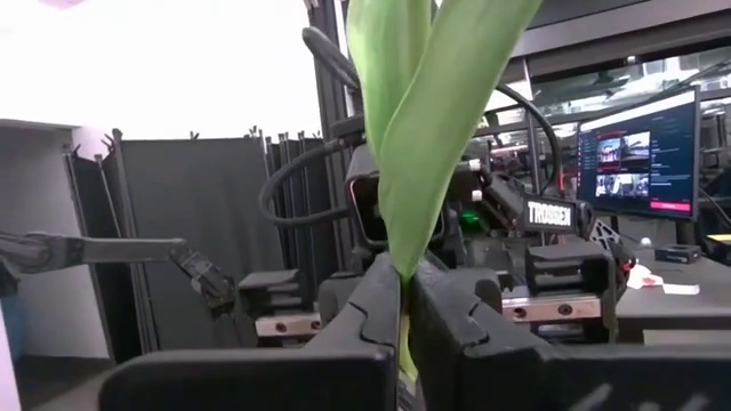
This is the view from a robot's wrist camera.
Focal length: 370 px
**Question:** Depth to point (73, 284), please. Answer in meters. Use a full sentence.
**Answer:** The distance between the lens and point (73, 284) is 3.012 meters.

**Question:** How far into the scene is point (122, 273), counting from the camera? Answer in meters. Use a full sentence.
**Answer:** Along the camera's viewing axis, point (122, 273) is 2.202 meters out.

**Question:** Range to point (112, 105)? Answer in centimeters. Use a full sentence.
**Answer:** The camera sees point (112, 105) at a depth of 269.9 centimeters.

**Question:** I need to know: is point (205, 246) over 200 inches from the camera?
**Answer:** no

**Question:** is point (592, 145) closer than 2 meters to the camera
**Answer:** yes

